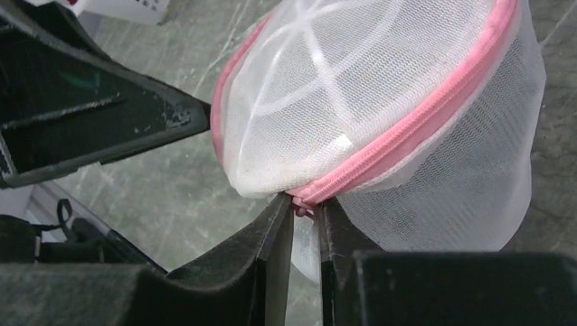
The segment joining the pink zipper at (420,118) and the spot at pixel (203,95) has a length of 0.353 m.
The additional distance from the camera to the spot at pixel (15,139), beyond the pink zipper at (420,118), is 0.058 m.
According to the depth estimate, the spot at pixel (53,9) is 0.240 m from the camera.
